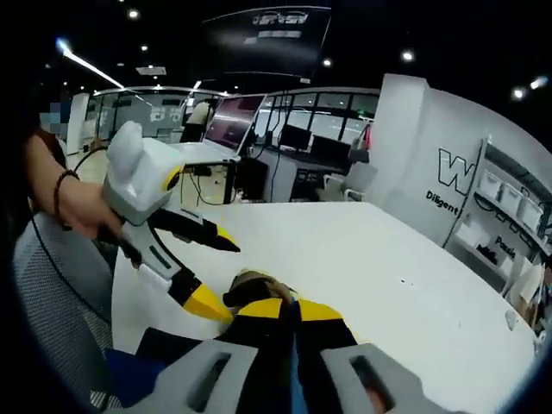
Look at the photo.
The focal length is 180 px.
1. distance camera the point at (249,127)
532 millimeters
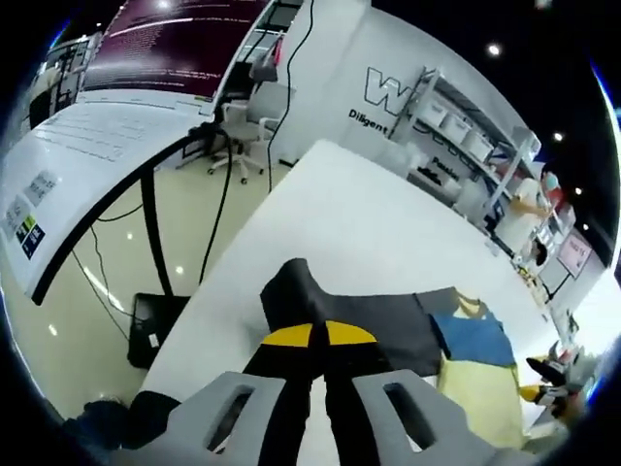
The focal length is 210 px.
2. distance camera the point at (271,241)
277 millimeters
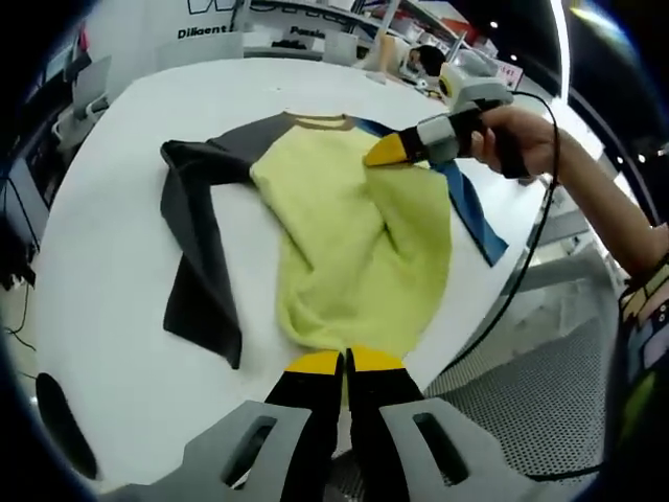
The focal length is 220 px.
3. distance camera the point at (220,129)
259 millimeters
